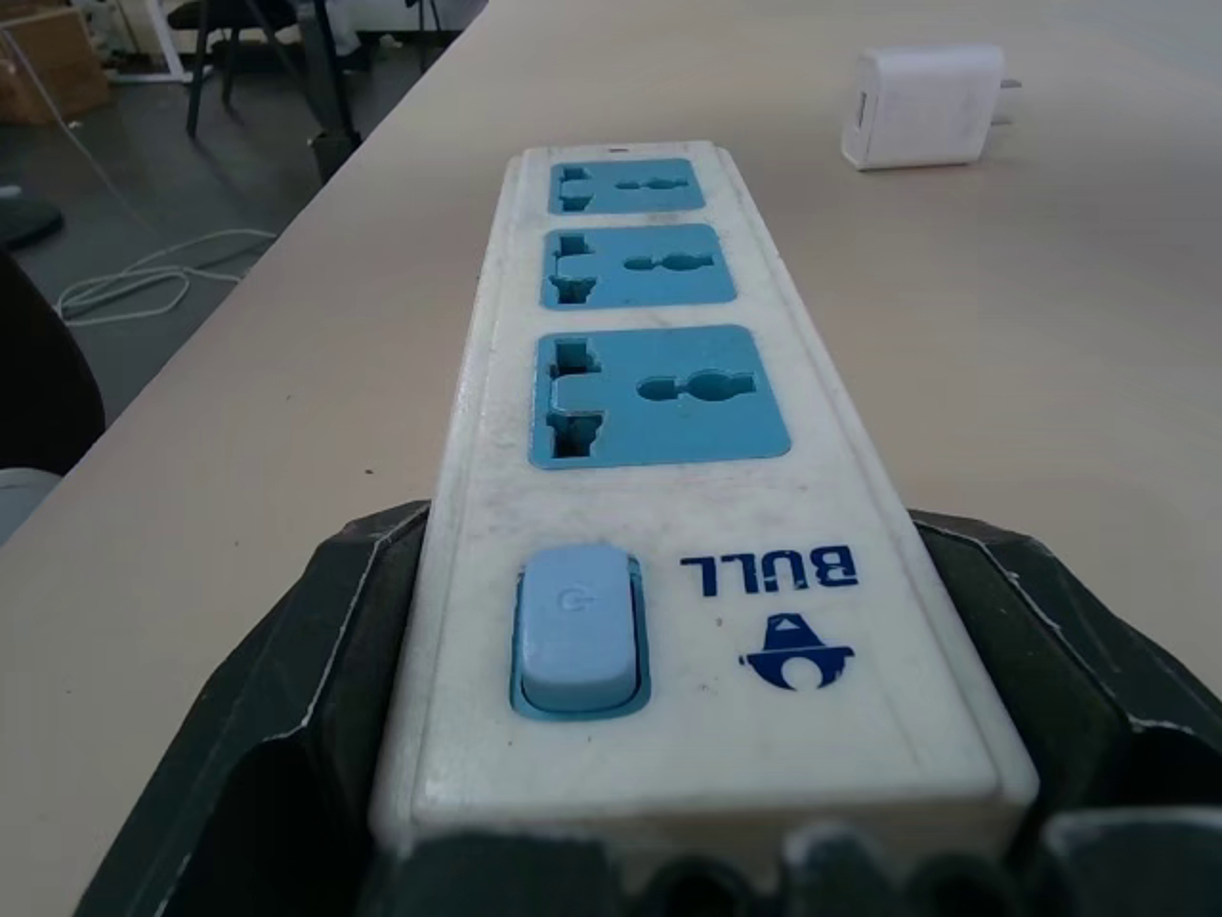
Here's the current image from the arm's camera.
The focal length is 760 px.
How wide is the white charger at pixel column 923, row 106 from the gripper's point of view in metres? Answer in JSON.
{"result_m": 0.048}
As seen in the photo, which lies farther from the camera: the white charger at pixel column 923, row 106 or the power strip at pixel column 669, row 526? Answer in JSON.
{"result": "white charger"}
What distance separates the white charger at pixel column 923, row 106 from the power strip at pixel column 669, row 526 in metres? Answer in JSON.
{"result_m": 0.226}
